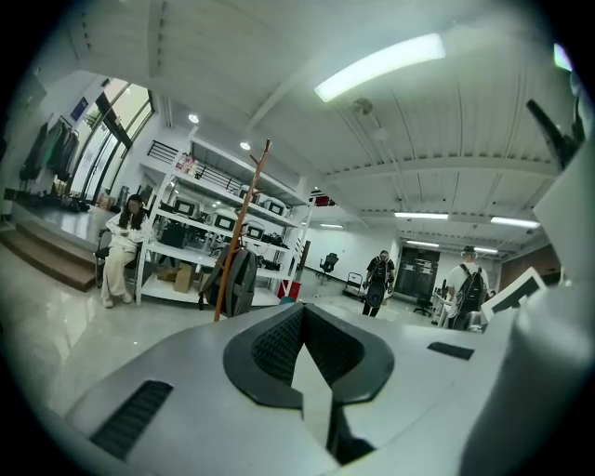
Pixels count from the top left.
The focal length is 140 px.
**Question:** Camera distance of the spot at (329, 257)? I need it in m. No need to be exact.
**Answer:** 5.20

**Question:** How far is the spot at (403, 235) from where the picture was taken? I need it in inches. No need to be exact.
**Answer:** 200

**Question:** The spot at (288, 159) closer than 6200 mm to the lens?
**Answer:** Yes.

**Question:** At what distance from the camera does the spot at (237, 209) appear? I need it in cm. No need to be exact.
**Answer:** 211

